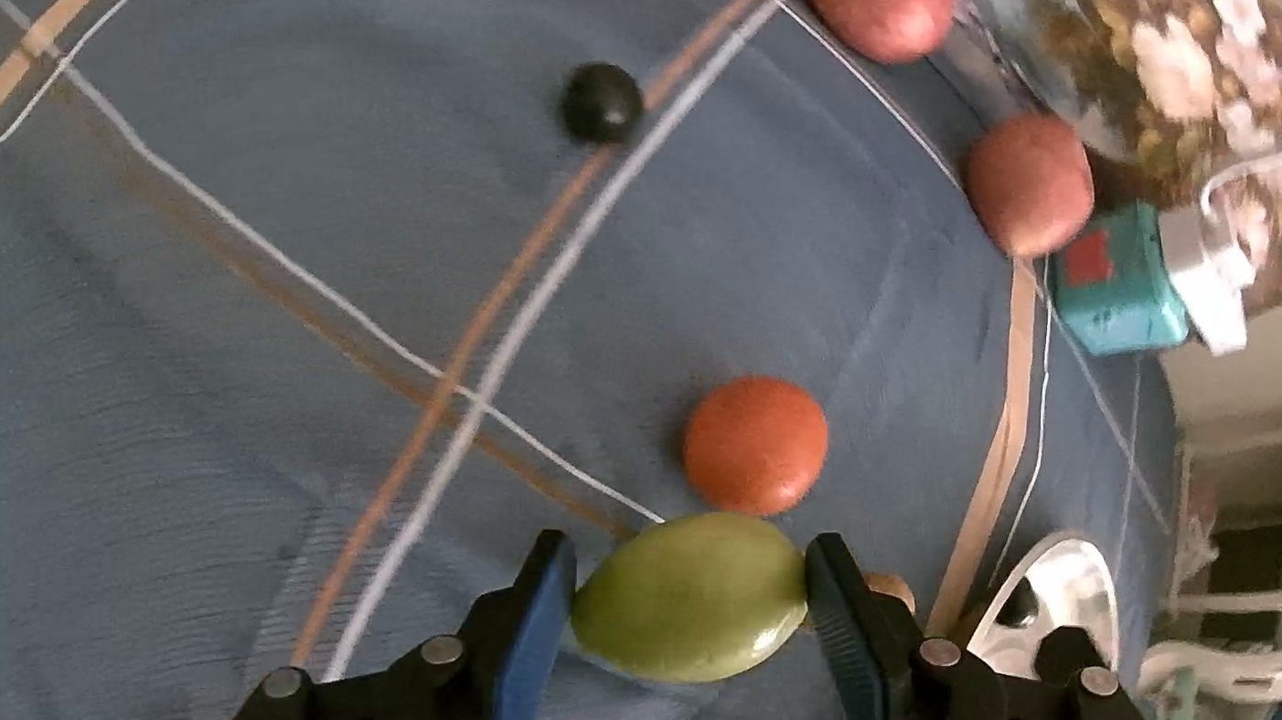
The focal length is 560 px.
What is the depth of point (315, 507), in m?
0.112
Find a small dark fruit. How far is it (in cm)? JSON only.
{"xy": [603, 102], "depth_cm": 14.8}
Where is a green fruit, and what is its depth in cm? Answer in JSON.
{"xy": [691, 597], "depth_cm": 10.6}
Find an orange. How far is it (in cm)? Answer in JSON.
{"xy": [755, 445], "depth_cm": 13.9}
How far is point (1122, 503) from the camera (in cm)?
34.1
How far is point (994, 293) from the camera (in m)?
0.254
